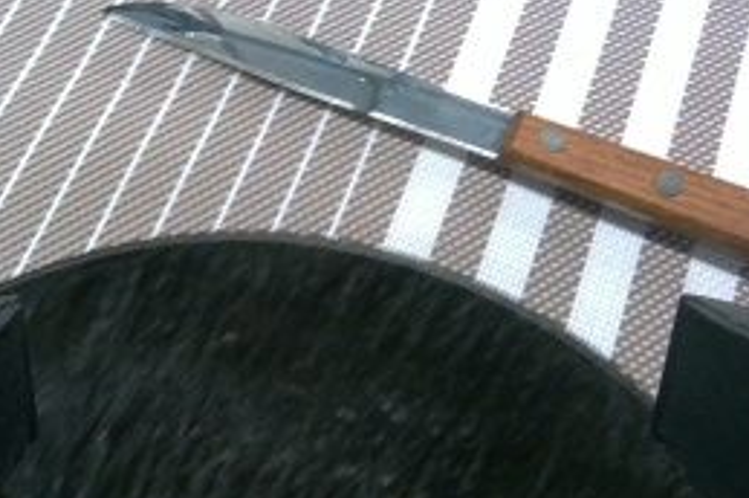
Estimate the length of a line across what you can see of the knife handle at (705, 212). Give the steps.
Real size ≈ 1.4 cm
Edges: (695, 239), (718, 180)
Size in the image = √((718 − 695)² + (239 − 180)²) = 63 px
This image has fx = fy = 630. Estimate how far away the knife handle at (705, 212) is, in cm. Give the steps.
Distance = focal length × real size ÷ size in the image = 630 × 1.4 ÷ 63 = 14.0 cm
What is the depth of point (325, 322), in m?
0.12
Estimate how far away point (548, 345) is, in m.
0.12
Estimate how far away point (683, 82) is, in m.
0.16
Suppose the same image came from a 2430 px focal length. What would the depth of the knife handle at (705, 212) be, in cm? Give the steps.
Distance = focal length × real size ÷ size in the image = 2430 × 1.4 ÷ 63 = 54.0 cm
